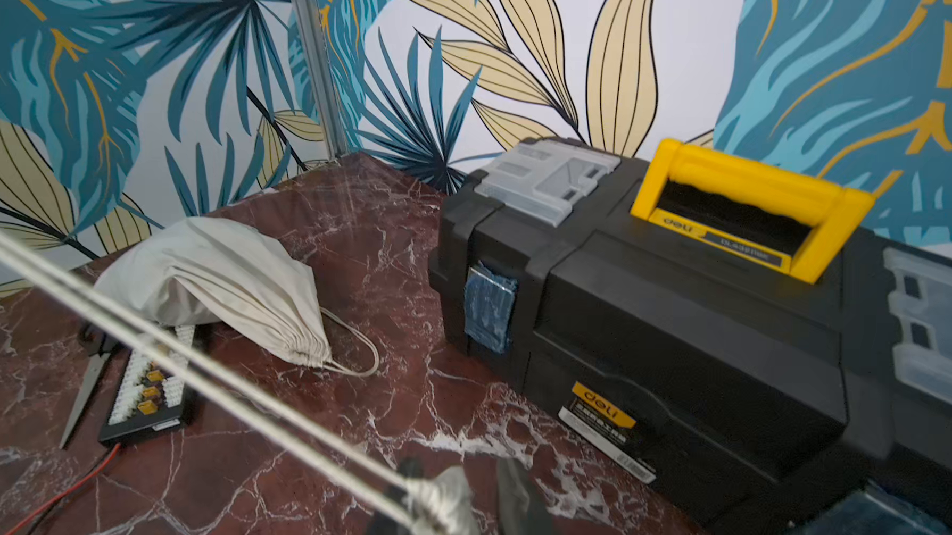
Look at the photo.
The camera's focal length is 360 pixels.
Along the approach direction, how far must the gripper still advance to reach the drawstring near (338, 368) in millimetres?

243mm in the pointing direction.

Along the approach direction, how far is the black toolbox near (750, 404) past the fingertips in millimetres?

Roughly 92mm.

State the lateral offset of the drawstring near (338, 368) with respect to the gripper tips. [millimetres]

Estimate: 135mm to the left.

Which side would I find the black toolbox on relative to my fingers, left or right?

Right, as far as I can tell.

